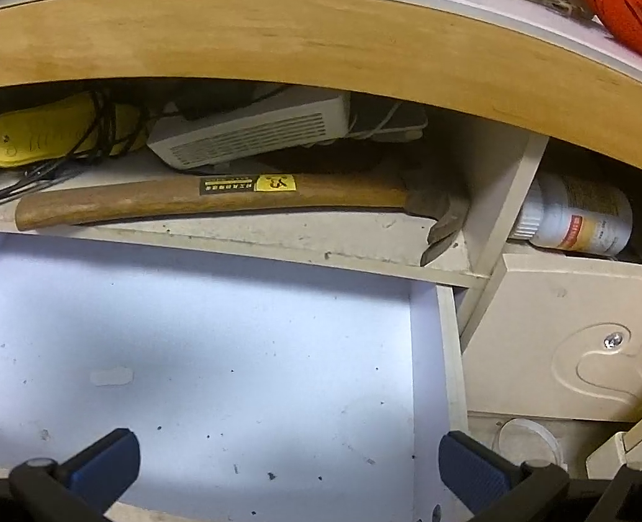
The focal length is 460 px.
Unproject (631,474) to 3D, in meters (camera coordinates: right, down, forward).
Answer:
(0.065, 0.040, 0.072)

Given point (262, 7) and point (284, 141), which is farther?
point (284, 141)

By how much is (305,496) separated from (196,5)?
0.283m

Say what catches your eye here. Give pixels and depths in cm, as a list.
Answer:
- white vented box (254, 130): 31.6 cm
- small pale sticker (111, 377): 30.9 cm
- white drawer (425, 363): 31.5 cm
- white bottle (580, 214): 30.4 cm
- wooden-handled hammer (217, 195): 30.1 cm

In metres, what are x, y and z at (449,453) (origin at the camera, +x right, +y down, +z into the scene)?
(0.037, 0.053, 0.119)

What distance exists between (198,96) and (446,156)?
0.199m

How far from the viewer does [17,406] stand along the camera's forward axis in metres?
0.277

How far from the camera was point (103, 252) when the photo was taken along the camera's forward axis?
399 millimetres

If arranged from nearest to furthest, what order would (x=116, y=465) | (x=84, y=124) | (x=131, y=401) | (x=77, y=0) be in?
(x=116, y=465), (x=77, y=0), (x=131, y=401), (x=84, y=124)

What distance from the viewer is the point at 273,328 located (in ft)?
1.179

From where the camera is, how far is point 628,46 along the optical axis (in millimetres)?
265

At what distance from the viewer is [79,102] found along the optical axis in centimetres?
33.0

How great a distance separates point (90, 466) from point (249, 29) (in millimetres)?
188

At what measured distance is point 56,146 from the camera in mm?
320

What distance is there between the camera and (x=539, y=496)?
0.071 meters

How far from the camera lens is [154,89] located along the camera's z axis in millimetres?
364

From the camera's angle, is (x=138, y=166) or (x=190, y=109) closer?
(x=190, y=109)

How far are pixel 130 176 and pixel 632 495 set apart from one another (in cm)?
37.0
